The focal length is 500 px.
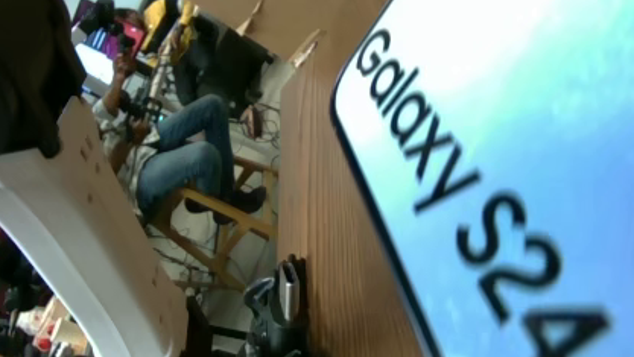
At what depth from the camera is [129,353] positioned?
326 millimetres

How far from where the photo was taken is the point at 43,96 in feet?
0.759

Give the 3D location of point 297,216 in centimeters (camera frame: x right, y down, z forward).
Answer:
(-2.4, 4.6, 59.9)

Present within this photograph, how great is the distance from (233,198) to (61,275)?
1864mm

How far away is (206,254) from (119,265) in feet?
6.629

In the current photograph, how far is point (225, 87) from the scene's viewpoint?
117.69 inches

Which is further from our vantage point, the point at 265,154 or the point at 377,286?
the point at 265,154

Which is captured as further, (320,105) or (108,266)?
(320,105)

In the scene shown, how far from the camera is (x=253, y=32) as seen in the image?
0.795 m

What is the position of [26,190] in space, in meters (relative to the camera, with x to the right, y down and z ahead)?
(-0.141, 0.006, 0.235)

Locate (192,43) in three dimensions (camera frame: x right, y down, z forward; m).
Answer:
(-0.752, -0.814, 2.968)

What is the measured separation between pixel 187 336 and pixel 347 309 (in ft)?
0.480

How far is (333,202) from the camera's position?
53.8 centimetres

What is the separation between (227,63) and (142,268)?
9.212 feet

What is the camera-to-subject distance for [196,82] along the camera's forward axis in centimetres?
297.4

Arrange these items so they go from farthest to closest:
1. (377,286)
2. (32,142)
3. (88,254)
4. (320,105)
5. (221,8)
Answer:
(221,8), (320,105), (377,286), (88,254), (32,142)

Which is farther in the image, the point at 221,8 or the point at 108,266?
the point at 221,8

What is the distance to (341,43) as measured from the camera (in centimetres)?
71.7

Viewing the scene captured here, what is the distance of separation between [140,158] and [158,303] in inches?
64.20

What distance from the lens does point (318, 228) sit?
544mm

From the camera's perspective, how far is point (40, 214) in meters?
0.247

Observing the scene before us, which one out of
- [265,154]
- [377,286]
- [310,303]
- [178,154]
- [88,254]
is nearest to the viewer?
[88,254]
